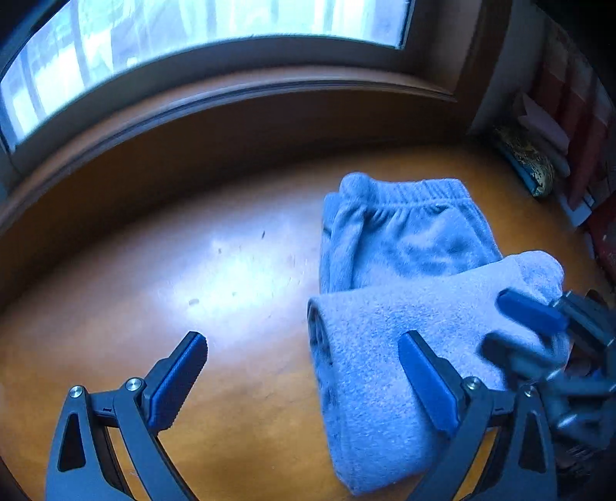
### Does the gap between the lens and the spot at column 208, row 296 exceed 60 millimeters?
yep

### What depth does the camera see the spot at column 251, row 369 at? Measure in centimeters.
12.9 centimeters

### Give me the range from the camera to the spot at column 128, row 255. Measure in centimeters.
16.3 centimeters

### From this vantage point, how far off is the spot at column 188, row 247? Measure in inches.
6.7 inches

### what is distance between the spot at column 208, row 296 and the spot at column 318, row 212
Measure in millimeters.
110 millimeters

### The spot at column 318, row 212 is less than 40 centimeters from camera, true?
yep

